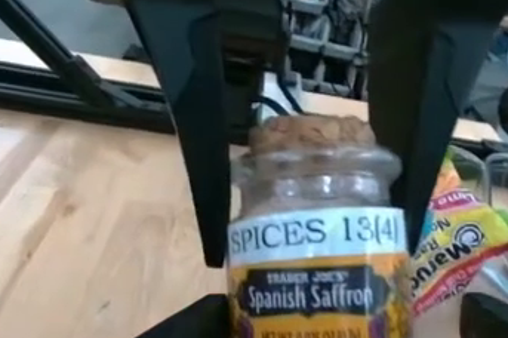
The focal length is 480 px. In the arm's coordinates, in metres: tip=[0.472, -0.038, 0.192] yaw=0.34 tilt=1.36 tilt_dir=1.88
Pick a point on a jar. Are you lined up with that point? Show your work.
Jar: pixel (317, 263)
Going straight down, the gripper lands: below the image
Gap right in the image ≈ -0.010 m
Gap up in the image ≈ -0.008 m (measured parallel to the ground, though from here the point appears above the landing spot)
Image right, in the arm's axes = (cos(yaw), sin(yaw)) = (cos(0.34), sin(0.34)) = (0.943, 0.333)
Image up, in the arm's axes = (-sin(yaw), cos(yaw)) = (-0.333, 0.943)
Move = gap right · image right + gap up · image up = -0.010 · (0.943, 0.333) + (-0.008) · (-0.333, 0.943) = (-0.007, -0.011) m
New position = tip + move = (0.472, -0.038) + (-0.007, -0.011) = (0.465, -0.049) m
Length of the move = √((-0.007)² + (-0.011)²) = 0.013 m
Lined up (within 0.02 m)? 0.013 < 0.02, so yes
